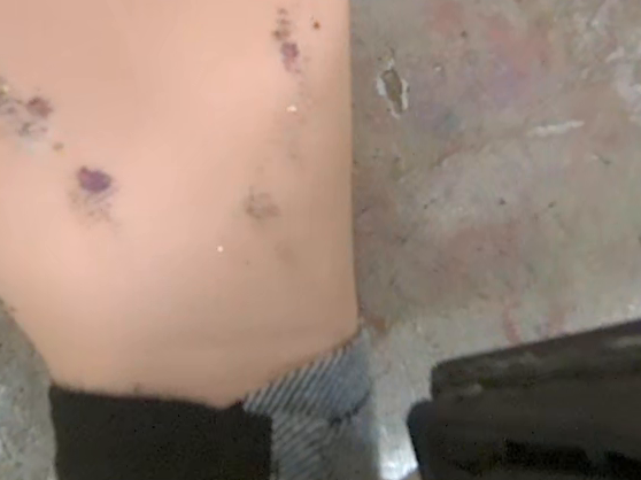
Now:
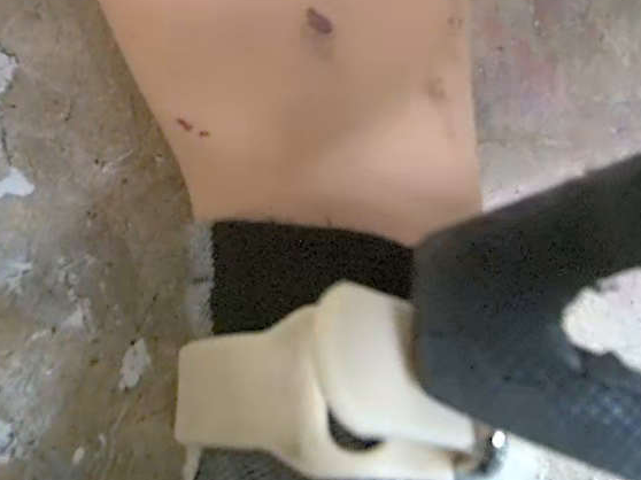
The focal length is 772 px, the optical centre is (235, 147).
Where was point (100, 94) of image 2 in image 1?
out of view
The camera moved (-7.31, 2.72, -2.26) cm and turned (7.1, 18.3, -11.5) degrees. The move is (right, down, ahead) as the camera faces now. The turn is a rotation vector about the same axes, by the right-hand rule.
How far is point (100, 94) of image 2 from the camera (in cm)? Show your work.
In image 1: out of view, so can't triangulate
Depth ≈ 15.3 cm
